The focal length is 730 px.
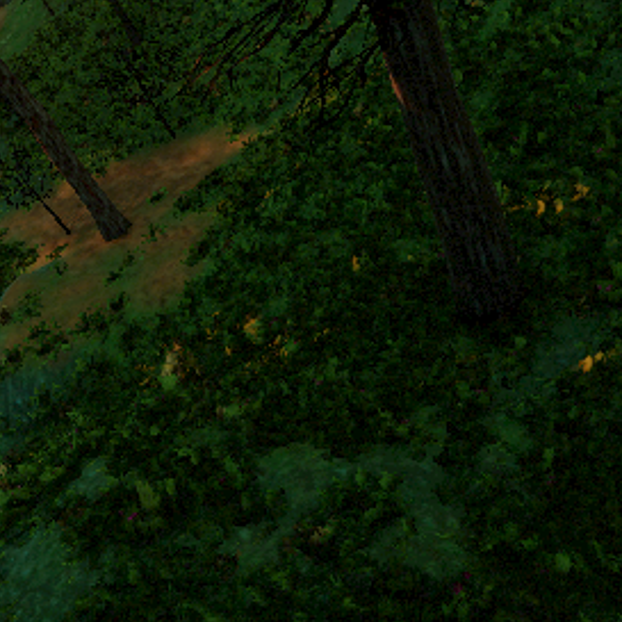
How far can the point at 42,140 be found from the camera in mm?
18134

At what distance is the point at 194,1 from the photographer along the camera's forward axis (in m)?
26.1

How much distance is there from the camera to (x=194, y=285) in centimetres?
1655

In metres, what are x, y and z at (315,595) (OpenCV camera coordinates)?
(0.01, 2.55, 6.54)

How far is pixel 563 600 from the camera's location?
6.35 metres

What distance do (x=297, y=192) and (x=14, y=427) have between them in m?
8.98

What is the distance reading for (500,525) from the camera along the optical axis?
732 centimetres

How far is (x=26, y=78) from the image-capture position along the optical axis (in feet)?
99.4

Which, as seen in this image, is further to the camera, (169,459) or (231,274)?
(231,274)

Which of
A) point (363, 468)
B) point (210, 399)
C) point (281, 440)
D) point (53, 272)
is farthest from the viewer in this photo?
point (53, 272)

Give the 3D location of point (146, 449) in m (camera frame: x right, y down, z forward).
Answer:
(-2.27, 1.89, 9.73)

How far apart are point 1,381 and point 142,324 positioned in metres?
3.97

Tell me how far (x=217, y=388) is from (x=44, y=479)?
3173 mm

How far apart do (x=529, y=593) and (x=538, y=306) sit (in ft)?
17.6

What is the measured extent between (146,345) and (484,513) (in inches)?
416

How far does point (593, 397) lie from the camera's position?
906 cm

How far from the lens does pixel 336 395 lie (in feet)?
32.9

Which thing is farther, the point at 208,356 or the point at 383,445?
the point at 208,356

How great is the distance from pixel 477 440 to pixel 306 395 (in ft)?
8.32

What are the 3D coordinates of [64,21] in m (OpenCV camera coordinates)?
(-10.98, -12.77, 31.35)

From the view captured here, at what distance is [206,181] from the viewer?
19.7 m

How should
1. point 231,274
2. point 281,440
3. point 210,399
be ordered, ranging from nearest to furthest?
point 281,440, point 210,399, point 231,274
